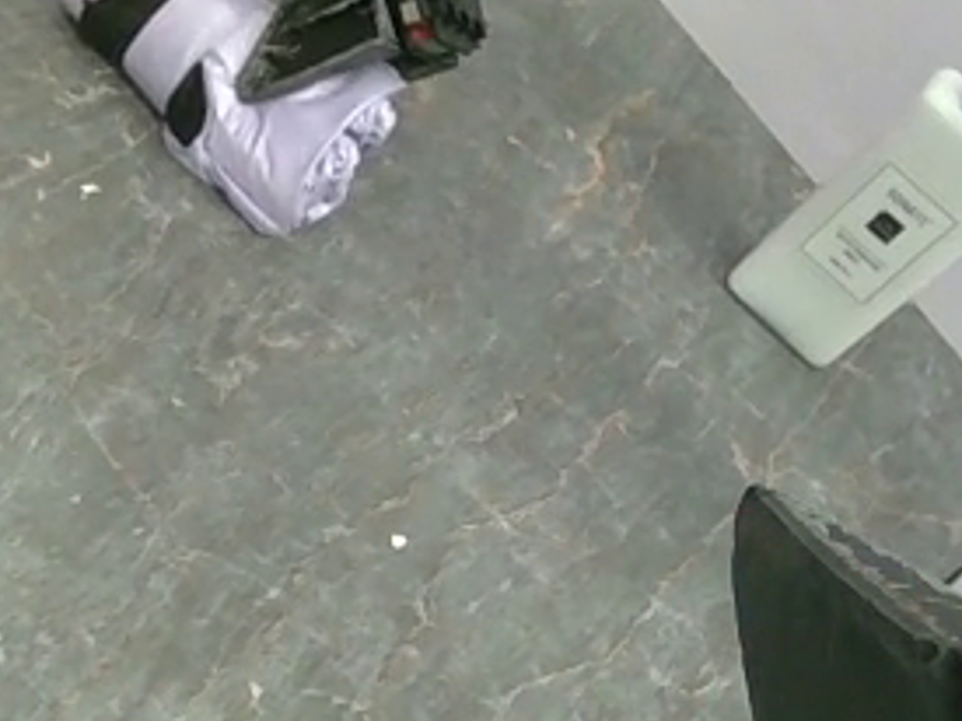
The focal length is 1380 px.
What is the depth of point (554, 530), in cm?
61.2
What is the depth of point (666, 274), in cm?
76.2
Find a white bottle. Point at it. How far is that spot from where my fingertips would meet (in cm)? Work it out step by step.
Where the fingertips would meet: pixel (345, 532), depth ≈ 14.9 cm
White bottle: pixel (960, 162), depth ≈ 66.9 cm
Ahead = object depth − fingertip depth = 66.9 − 14.9 = 52.0 cm
Right of the fingertips ≈ 29.4 cm
Down from the fingertips ≈ -11.2 cm
Straight-line distance = √(ahead² + right² + down²) = √(52.0² + 29.4² + (-11.2)²) = 60.8 cm
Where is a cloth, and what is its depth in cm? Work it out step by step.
Pixel: (169, 12)
Edge pixels: (168, 145), (266, 0)
Apparent size = √((266 − 168)² + (145 − 0)²) = 175 px
Actual size ≈ 8.2 cm
Depth = focal length × actual size / apparent size = 1380 × 8.2 / 175 = 64.7 cm
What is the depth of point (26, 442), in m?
0.512
